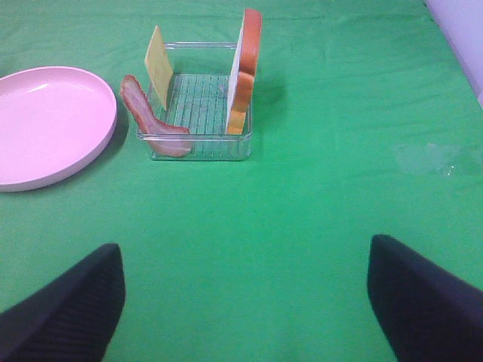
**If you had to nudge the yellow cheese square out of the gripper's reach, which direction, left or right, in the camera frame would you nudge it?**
Left

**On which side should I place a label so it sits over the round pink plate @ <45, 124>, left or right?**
Left

